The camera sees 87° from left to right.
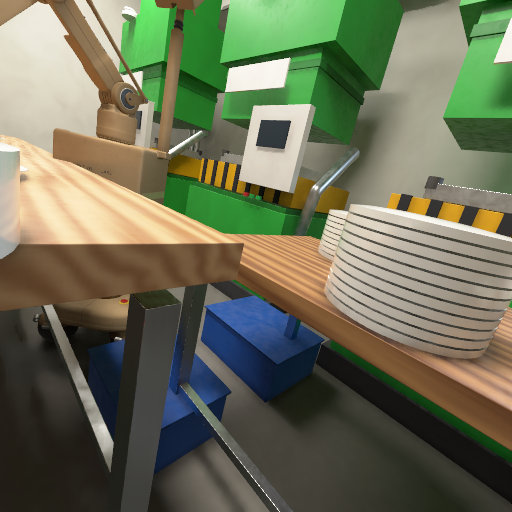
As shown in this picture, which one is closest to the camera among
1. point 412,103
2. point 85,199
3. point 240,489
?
point 85,199

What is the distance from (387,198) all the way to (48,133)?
468.1 cm

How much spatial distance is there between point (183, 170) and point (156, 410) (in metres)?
3.109

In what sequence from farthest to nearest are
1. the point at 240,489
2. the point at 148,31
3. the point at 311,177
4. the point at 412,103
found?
the point at 148,31 → the point at 412,103 → the point at 311,177 → the point at 240,489

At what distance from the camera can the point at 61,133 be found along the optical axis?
105.0cm

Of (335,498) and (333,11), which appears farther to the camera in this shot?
(333,11)

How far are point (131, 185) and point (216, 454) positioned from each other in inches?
42.65

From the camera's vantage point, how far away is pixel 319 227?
2.229 meters

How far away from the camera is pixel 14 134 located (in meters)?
3.682

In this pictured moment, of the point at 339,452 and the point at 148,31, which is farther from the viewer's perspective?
the point at 148,31

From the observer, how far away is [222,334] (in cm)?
147.1

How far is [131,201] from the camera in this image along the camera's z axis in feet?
1.721

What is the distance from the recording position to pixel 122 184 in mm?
1100

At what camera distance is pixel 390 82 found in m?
2.769

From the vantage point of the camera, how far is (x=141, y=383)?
433 millimetres

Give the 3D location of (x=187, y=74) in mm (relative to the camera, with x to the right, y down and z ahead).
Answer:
(-742, -1967, 2921)

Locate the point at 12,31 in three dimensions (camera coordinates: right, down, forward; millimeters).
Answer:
(-3038, -2801, 3363)

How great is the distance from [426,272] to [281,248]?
56.1 centimetres

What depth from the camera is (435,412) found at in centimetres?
124.4

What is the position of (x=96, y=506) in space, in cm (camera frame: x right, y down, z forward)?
(-45.4, 71.3, 76.7)

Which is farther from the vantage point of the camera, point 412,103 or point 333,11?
point 412,103

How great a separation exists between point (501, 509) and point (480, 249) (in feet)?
4.337

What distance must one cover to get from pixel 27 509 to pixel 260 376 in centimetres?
85.3
